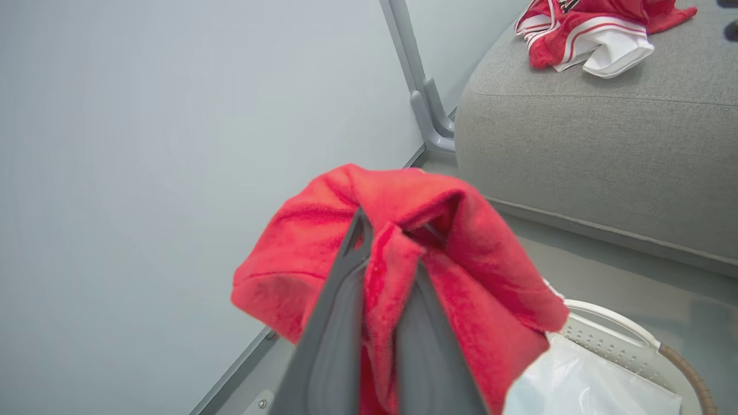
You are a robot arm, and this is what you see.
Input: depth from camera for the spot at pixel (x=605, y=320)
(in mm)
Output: 439 mm.
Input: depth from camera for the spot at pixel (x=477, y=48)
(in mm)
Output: 908 mm.
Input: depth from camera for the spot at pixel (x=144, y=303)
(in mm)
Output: 438 mm.
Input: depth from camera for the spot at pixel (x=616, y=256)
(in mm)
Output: 509 mm.
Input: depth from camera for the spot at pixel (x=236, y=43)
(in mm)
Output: 437 mm.
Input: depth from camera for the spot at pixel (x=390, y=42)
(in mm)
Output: 660 mm.
